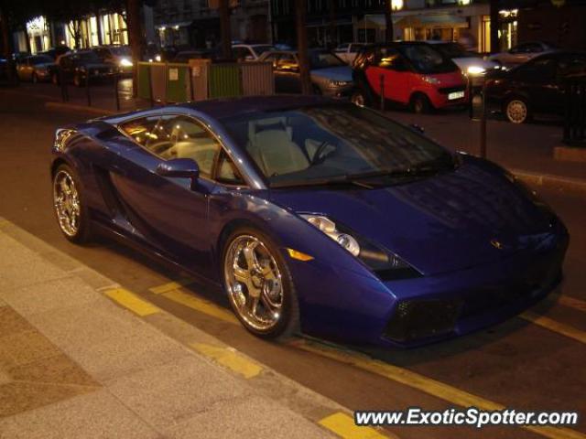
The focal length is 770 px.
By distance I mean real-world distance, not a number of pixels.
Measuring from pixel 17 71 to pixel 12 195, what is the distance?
123 ft

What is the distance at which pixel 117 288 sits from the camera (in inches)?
223

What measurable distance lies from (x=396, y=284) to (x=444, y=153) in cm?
193

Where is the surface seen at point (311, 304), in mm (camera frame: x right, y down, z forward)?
(105, 473, 4301)

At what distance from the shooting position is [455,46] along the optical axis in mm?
23859

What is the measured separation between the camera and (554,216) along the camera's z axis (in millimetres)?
5027

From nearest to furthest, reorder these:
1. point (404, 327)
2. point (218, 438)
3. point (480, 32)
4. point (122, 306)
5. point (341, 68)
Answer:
point (218, 438)
point (404, 327)
point (122, 306)
point (341, 68)
point (480, 32)

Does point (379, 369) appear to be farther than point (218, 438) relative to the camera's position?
Yes

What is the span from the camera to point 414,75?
17.5m

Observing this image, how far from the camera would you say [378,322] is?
402 centimetres

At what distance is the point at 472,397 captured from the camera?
3.94m

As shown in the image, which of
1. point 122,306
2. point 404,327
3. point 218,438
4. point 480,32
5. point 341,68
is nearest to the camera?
point 218,438

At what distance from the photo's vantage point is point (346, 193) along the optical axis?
464 cm

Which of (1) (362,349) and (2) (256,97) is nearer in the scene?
(1) (362,349)

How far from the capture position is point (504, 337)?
4711mm

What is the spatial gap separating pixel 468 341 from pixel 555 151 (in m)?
6.88

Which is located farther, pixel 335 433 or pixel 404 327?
pixel 404 327

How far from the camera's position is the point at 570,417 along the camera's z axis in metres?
3.70

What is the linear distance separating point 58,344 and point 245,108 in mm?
2108

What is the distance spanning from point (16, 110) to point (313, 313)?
2246 centimetres

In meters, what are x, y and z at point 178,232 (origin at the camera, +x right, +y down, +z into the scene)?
(-0.81, 0.09, 5.40)

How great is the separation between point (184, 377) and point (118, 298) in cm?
168

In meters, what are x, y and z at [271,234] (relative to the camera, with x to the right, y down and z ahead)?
(-0.13, 0.09, 4.47)
